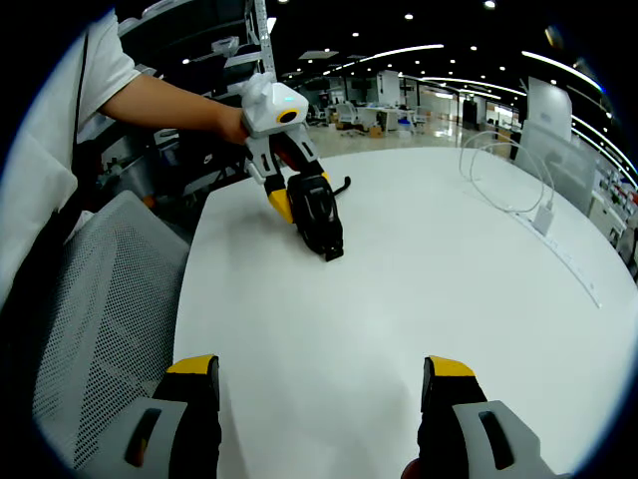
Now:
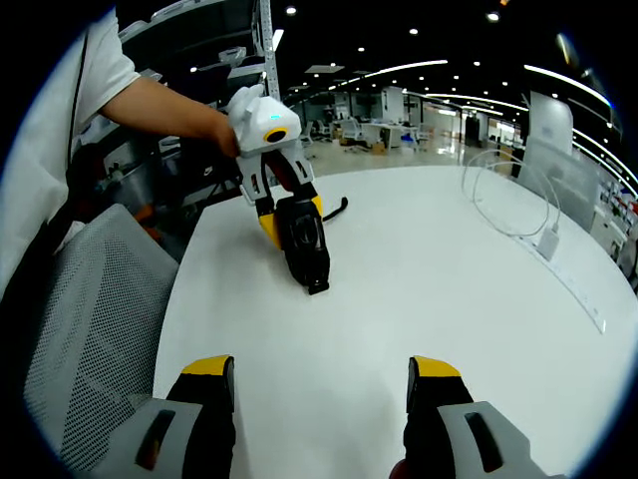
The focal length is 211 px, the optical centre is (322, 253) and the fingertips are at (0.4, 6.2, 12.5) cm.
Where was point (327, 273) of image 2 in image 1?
[341, 241]
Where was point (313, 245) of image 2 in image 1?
[327, 216]
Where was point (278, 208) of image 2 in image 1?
[288, 184]
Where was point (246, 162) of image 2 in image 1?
[256, 142]
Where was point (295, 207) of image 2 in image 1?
[304, 183]
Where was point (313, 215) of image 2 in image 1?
[326, 187]
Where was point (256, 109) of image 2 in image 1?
[271, 92]
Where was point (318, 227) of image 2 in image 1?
[331, 198]
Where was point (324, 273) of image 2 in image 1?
[339, 241]
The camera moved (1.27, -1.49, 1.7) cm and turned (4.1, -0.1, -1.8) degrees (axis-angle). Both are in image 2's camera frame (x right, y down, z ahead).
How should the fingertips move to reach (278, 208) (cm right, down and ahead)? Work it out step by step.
In image 1: (288, 184)
Lens distortion: small
Corrected for the turn = (288, 184) rotated by (-4.1, 0.1, 1.8) degrees = (291, 199)
Shift in x = 291 − 278 = 13 px
Pixels from centre = 291 − 322 = -31 px
Depth = (focal length × move right − pixels from centre × move ahead) ÷ shift = (211 × 1.27 − (-31) × 1.7) ÷ 13 = (267.97 − (-52.7)) ÷ 13 = 320.67 ÷ 13 = 24.7 cm
Right of the camera ≈ -5.2 cm
Down from the camera ≈ -5.5 cm
Offset = (right, down, depth) − fingertips = (-5.2, -5.5, 24.7) − (0.4, 6.2, 12.5) = (-5.6, -11.7, 12.2) cm
Between the fingers? no
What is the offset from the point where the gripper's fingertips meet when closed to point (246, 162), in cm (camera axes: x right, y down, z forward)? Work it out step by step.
In image 1: (256, 142)
Lens distortion: large, but it has little effect on this depth
Corrected for the turn = (256, 142) rotated by (-4.1, 0.1, 1.8) degrees = (262, 159)
Shift in x = 262 − 246 = 16 px
Pixels from centre = 262 − 322 = -60 px
Depth = (focal length × move right − pixels from centre × move ahead) ÷ shift = (211 × 1.27 − (-60) × 1.7) ÷ 16 = (267.97 − (-102)) ÷ 16 = 369.97 ÷ 16 = 23.1 cm
Right of the camera ≈ -9.3 cm
Down from the camera ≈ -11.2 cm
Offset = (right, down, depth) − fingertips = (-9.3, -11.2, 23.1) − (0.4, 6.2, 12.5) = (-9.7, -17.4, 10.6) cm
Between the fingers? no
